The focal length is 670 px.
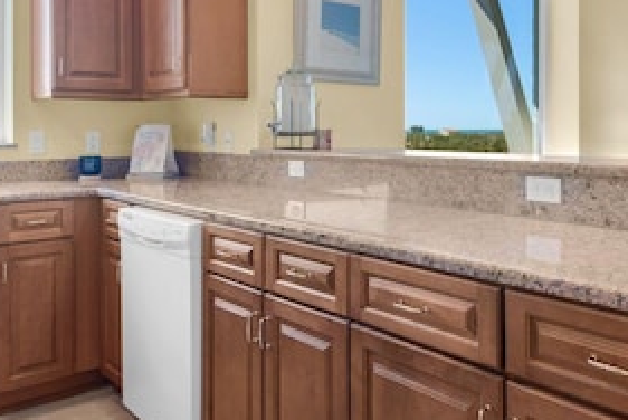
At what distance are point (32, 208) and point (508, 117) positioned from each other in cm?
310

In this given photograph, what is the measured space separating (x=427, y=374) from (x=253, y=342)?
67 cm

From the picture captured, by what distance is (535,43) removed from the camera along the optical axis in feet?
14.9

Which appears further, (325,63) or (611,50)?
(611,50)

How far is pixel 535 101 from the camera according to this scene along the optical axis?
457 cm

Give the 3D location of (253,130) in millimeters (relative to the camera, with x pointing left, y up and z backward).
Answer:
(269, 374, -3084)

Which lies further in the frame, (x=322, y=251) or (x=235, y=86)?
(x=235, y=86)

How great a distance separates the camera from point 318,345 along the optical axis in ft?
5.73

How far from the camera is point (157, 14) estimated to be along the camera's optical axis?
10.1 feet

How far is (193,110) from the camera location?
349 cm

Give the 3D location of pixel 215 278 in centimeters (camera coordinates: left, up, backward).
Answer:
(29, -20, -214)

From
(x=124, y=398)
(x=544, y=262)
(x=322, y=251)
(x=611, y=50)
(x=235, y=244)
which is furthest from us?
(x=611, y=50)

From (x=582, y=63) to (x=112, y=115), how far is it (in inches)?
121

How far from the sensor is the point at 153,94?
3188mm

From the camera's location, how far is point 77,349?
2.98 metres

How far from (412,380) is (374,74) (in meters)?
2.15

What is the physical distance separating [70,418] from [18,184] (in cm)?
107

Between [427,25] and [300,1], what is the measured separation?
1223 millimetres

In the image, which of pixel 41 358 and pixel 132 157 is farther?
pixel 132 157

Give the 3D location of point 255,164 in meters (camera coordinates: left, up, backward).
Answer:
(0.25, 0.22, -3.04)

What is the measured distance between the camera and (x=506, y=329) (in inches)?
50.5

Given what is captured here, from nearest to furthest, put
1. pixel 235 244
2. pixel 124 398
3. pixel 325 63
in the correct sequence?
1. pixel 235 244
2. pixel 124 398
3. pixel 325 63

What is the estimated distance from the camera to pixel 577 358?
1167mm
